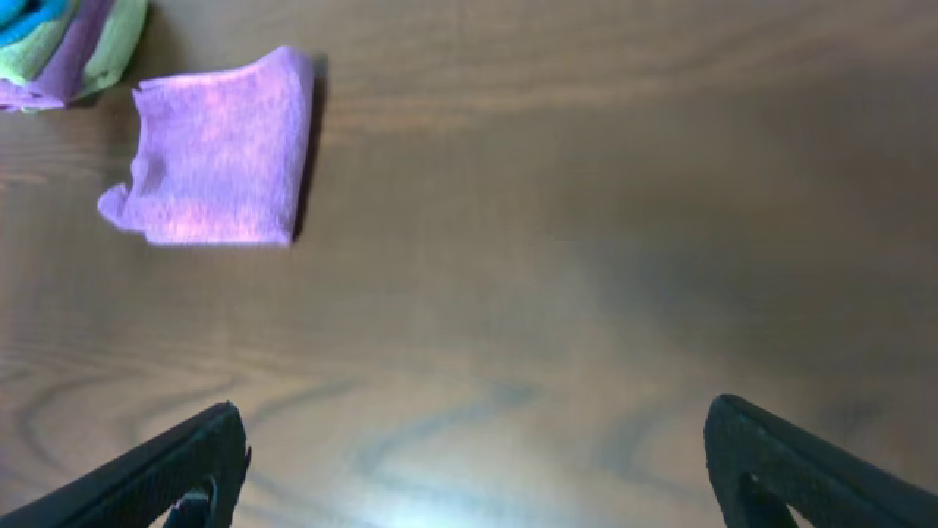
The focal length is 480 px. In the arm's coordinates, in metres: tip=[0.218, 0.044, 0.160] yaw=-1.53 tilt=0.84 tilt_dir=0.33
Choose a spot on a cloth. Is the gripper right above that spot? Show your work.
Cloth: at (216, 169)
Going straight down, the gripper lands at: (563, 441)
Gap right in the picture ~ -0.244 m
Gap up in the picture ~ 0.191 m
Picture right, in the arm's axes = (cos(yaw), sin(yaw)) = (cos(-1.53), sin(-1.53)) = (0.041, -0.999)
Picture up, in the arm's axes = (-sin(yaw), cos(yaw)) = (0.999, 0.041)
Move = gap right * picture right + gap up * picture up = -0.244 * (0.041, -0.999) + 0.191 * (0.999, 0.041) = (0.181, 0.252) m
Goal = tip + move = (0.218, 0.044) + (0.181, 0.252) = (0.399, 0.296) m
Length of the move = sqrt(0.181**2 + 0.252**2) = 0.310 m
Lined up (within 0.02 m)? 0.310 >= 0.02, so no
